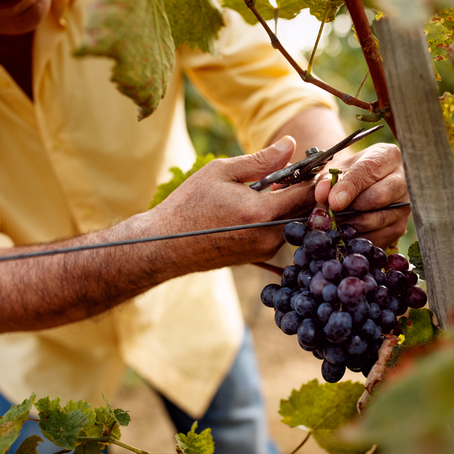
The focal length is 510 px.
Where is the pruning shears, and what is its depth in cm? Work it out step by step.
Position in the image: (310, 163)
Edges: (256, 190), (382, 124)
Span in the image = √((382 - 256)² + (190 - 124)²) = 142 px
True span ≈ 16.4 cm
Depth = focal length · true span / span in the image = 510 · 16.4 / 142 = 58.9 cm
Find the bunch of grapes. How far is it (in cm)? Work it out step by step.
Position in the image: (341, 294)
Edges: (311, 214), (368, 371)
Span in the image = √((368 - 311)² + (371 - 214)²) = 167 px
True span ≈ 15.9 cm
Depth = focal length · true span / span in the image = 510 · 15.9 / 167 = 48.6 cm
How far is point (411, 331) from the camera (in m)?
0.444
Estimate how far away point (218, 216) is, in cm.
65.8
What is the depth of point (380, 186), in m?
0.620
